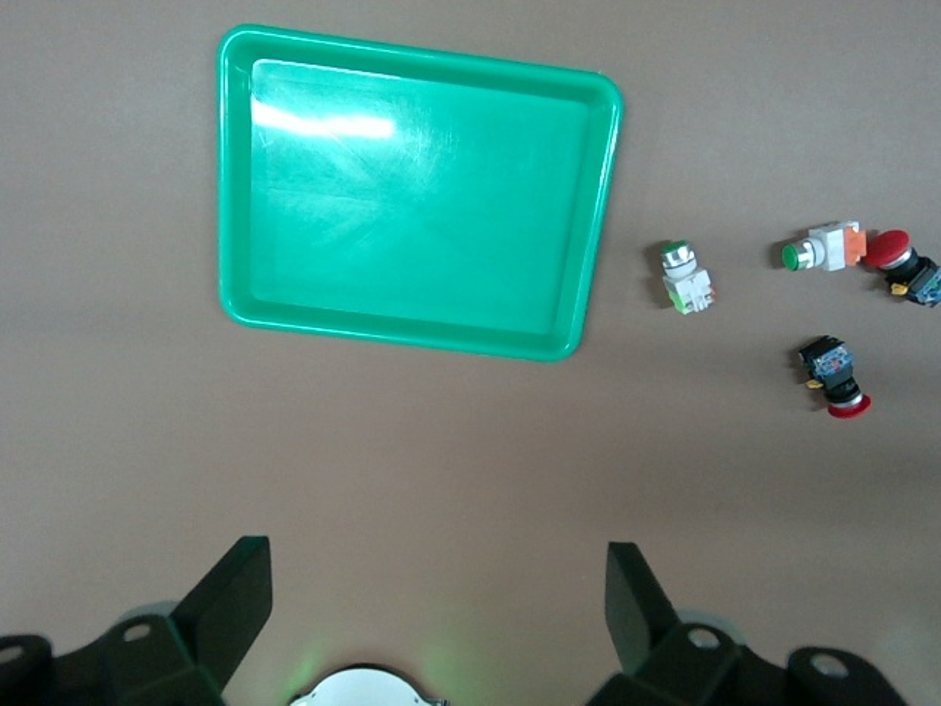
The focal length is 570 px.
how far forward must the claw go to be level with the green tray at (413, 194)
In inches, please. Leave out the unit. 14.5
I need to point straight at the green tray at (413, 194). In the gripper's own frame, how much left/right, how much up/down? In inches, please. 1.8 to the left, 7.1 up
